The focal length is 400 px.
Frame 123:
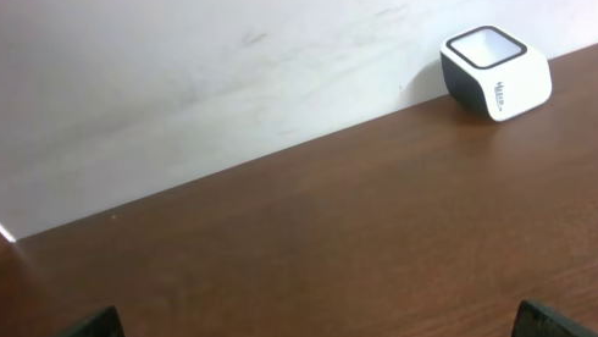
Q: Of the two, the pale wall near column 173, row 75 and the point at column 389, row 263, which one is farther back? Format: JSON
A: {"value": "pale wall near column 173, row 75"}
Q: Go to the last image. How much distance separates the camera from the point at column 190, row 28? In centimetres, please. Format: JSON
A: {"value_cm": 55.9}
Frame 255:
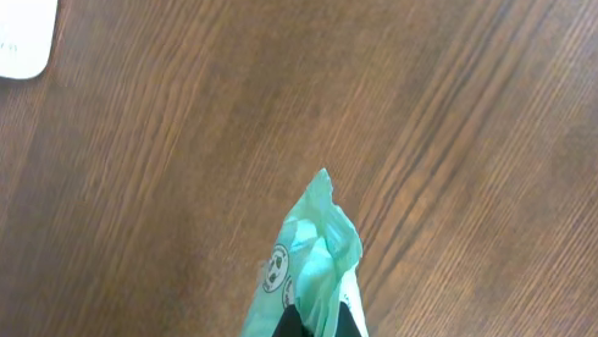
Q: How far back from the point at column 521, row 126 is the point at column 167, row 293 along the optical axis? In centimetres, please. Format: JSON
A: {"value_cm": 6.4}
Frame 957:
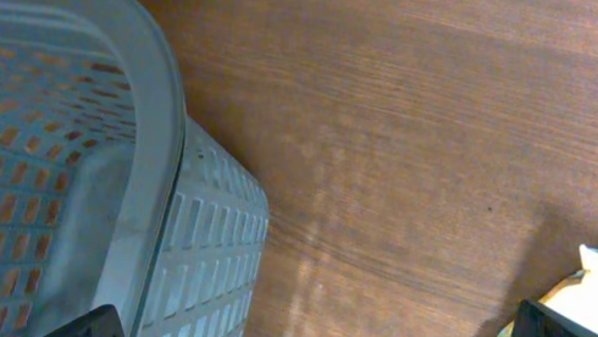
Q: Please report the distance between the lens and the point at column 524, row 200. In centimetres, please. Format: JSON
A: {"value_cm": 36.6}
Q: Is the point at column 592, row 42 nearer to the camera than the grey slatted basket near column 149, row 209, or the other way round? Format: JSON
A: {"value": "grey slatted basket near column 149, row 209"}
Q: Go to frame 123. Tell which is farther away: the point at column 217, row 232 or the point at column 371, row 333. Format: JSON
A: {"value": "point at column 217, row 232"}
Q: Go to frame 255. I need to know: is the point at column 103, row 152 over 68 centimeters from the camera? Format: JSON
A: {"value": false}
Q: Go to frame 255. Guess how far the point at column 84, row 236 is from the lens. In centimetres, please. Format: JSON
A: {"value_cm": 28.7}
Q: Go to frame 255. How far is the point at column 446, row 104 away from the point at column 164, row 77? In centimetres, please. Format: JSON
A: {"value_cm": 17.7}
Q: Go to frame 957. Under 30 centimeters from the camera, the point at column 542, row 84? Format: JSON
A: {"value": false}
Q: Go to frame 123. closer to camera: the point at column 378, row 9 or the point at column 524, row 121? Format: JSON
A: {"value": "point at column 524, row 121"}
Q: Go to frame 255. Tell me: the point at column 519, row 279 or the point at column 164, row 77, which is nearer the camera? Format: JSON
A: {"value": "point at column 519, row 279"}
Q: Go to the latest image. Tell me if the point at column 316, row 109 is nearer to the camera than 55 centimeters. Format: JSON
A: {"value": true}
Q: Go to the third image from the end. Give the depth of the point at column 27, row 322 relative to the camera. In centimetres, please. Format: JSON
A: {"value_cm": 46.6}
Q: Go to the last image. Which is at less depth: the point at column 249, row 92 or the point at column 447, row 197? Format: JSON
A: {"value": "point at column 447, row 197"}
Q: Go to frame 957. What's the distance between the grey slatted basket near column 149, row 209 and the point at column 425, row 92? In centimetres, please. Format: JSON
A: {"value_cm": 34.1}
